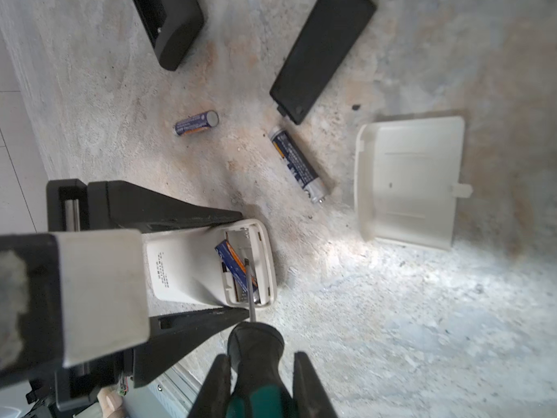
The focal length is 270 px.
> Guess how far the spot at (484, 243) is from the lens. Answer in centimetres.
10.9
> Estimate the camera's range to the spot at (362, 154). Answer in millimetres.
120
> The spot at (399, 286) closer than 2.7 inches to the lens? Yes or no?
no
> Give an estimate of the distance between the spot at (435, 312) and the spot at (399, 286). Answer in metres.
0.017
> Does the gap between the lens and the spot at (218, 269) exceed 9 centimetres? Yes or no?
yes
